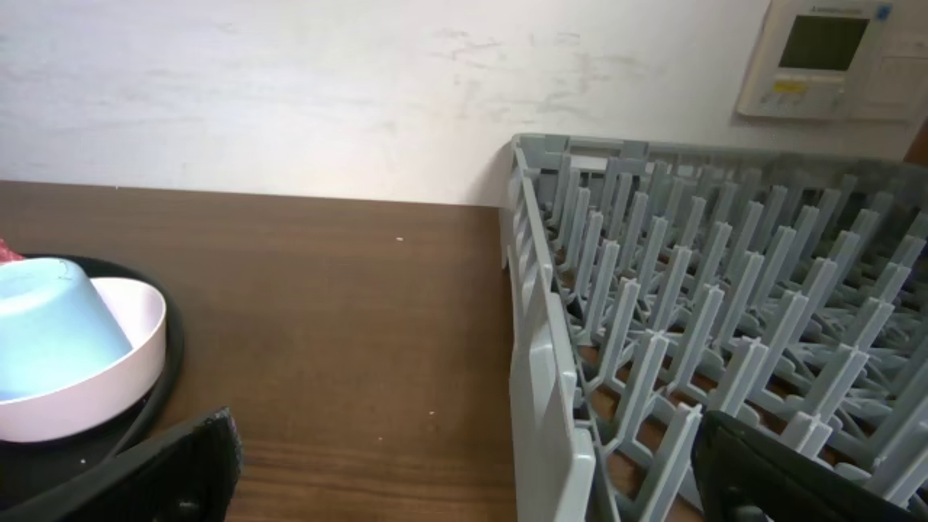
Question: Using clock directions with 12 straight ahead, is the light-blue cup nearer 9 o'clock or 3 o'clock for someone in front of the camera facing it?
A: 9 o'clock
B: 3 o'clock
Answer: B

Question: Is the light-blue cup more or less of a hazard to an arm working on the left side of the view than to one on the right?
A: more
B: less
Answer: A

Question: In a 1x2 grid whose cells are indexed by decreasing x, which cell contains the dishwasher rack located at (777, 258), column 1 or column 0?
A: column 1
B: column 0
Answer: B

